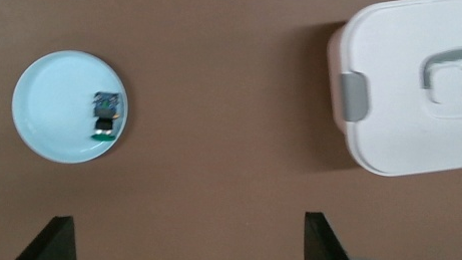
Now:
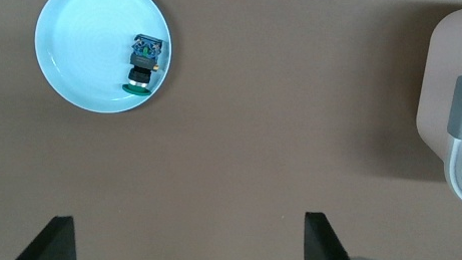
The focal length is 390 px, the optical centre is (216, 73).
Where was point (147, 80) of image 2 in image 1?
[111, 128]
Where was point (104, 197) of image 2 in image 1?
[92, 238]
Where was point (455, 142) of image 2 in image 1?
[348, 124]
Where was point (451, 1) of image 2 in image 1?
[337, 20]
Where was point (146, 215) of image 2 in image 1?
[131, 246]
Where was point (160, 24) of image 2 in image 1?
[114, 80]
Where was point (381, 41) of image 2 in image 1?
[292, 61]
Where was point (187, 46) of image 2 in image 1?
[139, 94]
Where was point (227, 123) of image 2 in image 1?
[185, 152]
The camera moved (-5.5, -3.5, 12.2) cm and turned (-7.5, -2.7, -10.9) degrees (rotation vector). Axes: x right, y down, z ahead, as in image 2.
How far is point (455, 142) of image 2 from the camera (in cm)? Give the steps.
In image 1: (348, 124)
Lens distortion: small
Without the rotation = (348, 124) rotated by (7.5, 2.7, 10.9) degrees = (360, 99)
Parallax in x = 360 − 455 = -95 px
Pixels from centre = 360 − 216 = 144 px
Depth = (focal length × move right − pixels from centre × move ahead) / parallax = (390 × (-5.5) − 144 × 12.2) / (-95) = (-2145 − 1756.8) / (-95) = -3901.8 / (-95) = 41.1 cm
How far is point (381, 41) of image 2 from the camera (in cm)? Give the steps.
In image 1: (292, 61)
Lens distortion: small
Without the rotation = (292, 61) rotated by (7.5, 2.7, 10.9) degrees = (318, 26)
Parallax in x = 318 − 381 = -63 px
Pixels from centre = 318 − 216 = 102 px
Depth = (focal length × move right − pixels from centre × move ahead) / parallax = (390 × (-5.5) − 102 × 12.2) / (-63) = (-2145 − 1244.4) / (-63) = -3389.4 / (-63) = 53.8 cm
